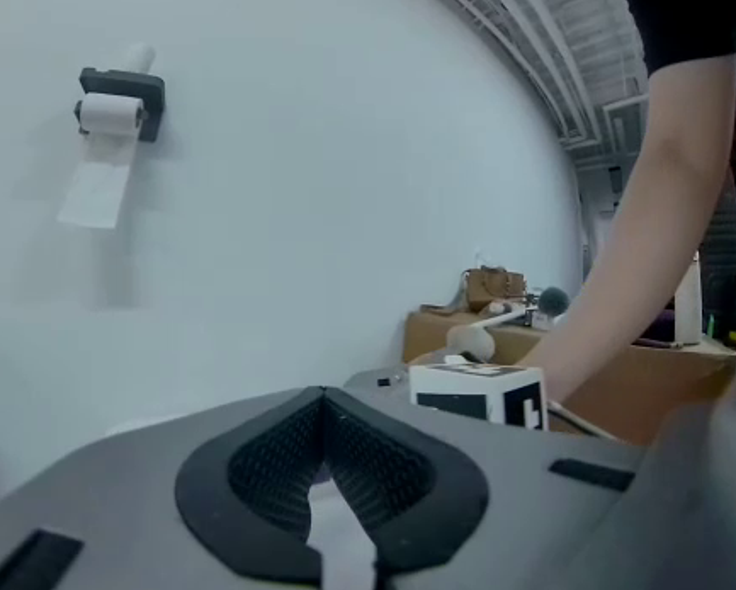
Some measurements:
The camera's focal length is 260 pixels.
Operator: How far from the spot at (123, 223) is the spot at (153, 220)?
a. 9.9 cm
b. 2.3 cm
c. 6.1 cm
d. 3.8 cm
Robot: c.
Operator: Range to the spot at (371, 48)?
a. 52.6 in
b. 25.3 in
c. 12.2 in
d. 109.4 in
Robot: b.
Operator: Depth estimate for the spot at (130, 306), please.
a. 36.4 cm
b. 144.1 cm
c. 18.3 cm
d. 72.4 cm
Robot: a.
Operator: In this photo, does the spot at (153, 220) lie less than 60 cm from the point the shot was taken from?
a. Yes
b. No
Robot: a.
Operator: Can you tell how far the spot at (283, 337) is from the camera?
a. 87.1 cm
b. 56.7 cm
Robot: b.
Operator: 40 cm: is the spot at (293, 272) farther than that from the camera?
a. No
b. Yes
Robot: b.
